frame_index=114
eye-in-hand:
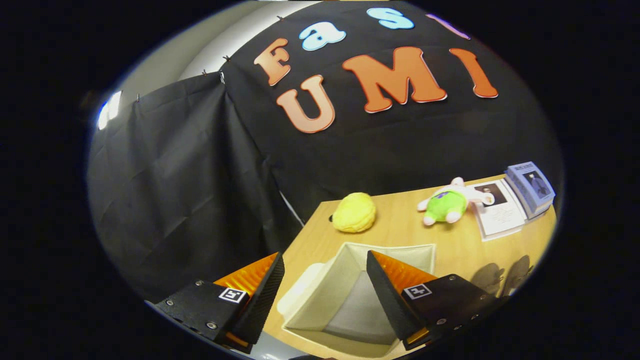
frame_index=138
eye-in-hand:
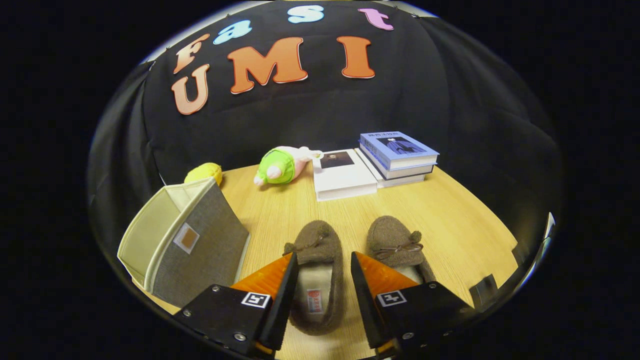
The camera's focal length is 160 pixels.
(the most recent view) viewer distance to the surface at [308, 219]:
34.8 centimetres
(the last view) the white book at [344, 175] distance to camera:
43.2 centimetres
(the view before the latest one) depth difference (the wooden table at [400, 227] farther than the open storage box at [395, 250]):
23.2 centimetres
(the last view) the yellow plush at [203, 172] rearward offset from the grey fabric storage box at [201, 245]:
30.4 centimetres
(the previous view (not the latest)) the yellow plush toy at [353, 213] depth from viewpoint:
52.6 centimetres
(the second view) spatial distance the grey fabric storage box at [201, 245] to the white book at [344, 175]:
37.2 centimetres
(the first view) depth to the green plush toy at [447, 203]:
33.9 centimetres
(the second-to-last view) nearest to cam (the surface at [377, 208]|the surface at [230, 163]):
The surface at [377, 208]
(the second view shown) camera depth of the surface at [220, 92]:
51.9 centimetres
